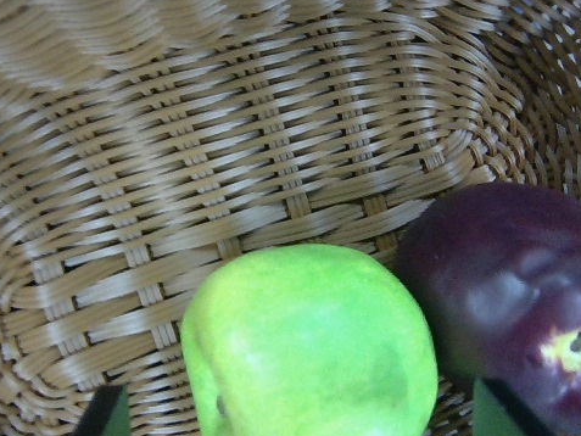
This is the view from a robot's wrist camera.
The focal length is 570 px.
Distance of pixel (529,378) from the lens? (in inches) 6.9
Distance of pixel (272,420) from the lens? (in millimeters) 157
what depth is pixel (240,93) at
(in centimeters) 21.3
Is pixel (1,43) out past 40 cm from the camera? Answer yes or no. no
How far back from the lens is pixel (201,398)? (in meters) 0.177
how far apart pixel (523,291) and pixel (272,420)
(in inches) 3.3
